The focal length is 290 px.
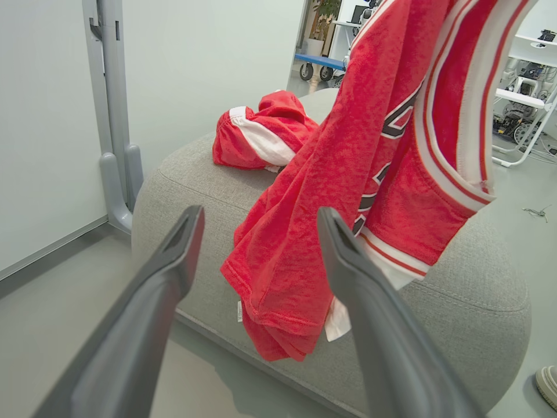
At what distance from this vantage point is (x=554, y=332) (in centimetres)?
70.7

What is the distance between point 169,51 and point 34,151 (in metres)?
0.35

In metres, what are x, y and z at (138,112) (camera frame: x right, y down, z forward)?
(-0.311, -0.215, 0.602)

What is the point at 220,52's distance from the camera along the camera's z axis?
77.2 centimetres

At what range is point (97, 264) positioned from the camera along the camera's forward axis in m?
0.59

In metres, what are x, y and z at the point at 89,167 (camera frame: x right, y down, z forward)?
(-0.383, -0.084, 0.537)

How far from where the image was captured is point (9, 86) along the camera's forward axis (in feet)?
1.18

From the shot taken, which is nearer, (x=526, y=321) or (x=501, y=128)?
(x=526, y=321)

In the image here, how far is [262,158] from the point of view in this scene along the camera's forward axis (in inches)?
13.59

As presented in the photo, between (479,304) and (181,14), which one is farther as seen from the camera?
(181,14)

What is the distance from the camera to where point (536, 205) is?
1.45 metres

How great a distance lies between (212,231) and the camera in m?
0.35

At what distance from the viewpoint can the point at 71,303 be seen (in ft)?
1.62

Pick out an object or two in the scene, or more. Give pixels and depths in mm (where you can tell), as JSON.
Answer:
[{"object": "hanging garment", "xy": [344, 204]}, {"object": "metal post", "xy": [112, 116], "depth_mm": 550}]

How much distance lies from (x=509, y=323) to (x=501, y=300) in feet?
0.07

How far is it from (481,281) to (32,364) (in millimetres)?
617

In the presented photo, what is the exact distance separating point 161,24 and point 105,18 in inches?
5.10

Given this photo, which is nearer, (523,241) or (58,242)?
(58,242)
